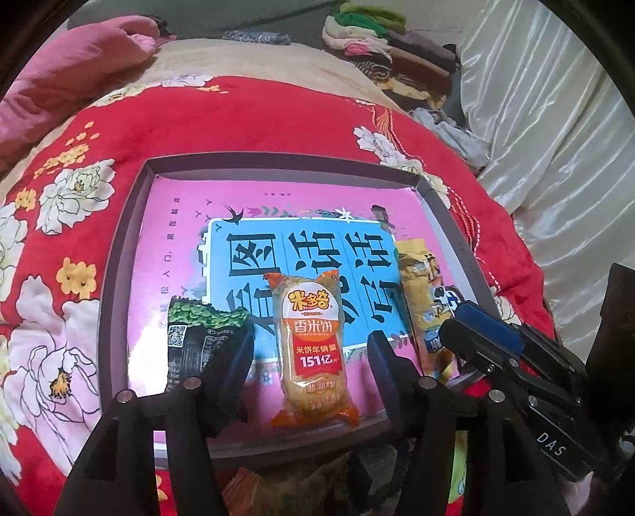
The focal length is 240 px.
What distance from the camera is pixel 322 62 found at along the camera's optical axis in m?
0.76

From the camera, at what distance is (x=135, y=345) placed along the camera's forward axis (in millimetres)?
121

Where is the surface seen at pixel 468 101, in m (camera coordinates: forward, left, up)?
(1.128, -1.078, 1.180)

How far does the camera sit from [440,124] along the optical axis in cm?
113.1

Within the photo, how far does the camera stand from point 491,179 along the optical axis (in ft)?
3.49

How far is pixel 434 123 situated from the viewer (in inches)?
45.17

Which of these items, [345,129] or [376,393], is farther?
[345,129]

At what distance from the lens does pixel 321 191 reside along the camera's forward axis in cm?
23.6

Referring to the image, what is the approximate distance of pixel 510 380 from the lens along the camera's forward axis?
0.274 feet

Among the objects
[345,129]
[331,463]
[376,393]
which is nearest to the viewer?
[331,463]

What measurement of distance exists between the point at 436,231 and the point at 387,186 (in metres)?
0.08

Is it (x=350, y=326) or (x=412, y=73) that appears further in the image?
(x=412, y=73)

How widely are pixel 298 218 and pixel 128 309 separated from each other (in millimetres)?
155

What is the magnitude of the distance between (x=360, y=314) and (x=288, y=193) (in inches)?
5.08

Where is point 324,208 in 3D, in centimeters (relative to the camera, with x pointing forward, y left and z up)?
(22.4, -1.1, 5.9)

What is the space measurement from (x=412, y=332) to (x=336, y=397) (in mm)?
93

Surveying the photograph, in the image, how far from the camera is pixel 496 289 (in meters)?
0.24

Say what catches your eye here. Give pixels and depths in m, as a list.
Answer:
- tray (119, 254): 0.127 m
